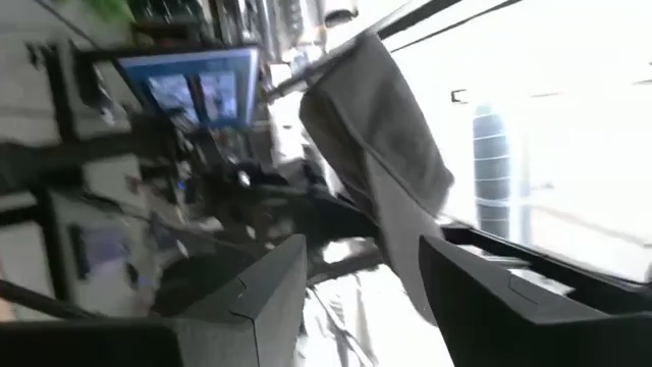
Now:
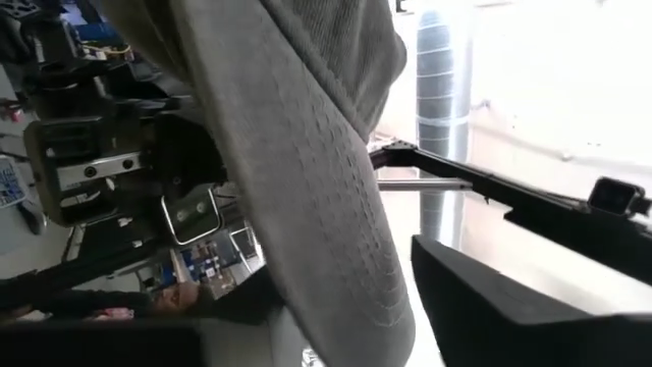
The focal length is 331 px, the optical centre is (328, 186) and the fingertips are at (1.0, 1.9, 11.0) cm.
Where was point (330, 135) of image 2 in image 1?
[417, 216]
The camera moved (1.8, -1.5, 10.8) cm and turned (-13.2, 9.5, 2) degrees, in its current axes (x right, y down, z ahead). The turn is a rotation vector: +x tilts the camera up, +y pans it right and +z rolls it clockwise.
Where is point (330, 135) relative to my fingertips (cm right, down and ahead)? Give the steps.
Match in image 1: (417, 216)
Lens distortion: small
Corrected for the turn = (417, 216) rotated by (13.2, -9.5, -2) degrees = (360, 137)
Shift in x = 360 - 330 = 30 px
Pixels from centre = 360 - 328 = 32 px
Depth = (focal length × move right - pixels from centre × move ahead) / shift = (331 × 1.8 - 32 × 10.8) / 30 = (595.8 - 345.6) / 30 = 250.2 / 30 = 8.3 cm
Right of the camera = (x - centre x) × depth / focal length = (330 - 328) × 8.3 / 331 = 0.1 cm
Down from the camera = (y - centre y) × depth / focal length = (135 - 186) × 8.3 / 331 = -1.3 cm
Offset = (right, down, depth) - fingertips = (0.1, -1.3, 8.3) - (1.0, 1.9, 11.0) = (-0.9, -3.2, -2.7) cm
Between the fingers? no
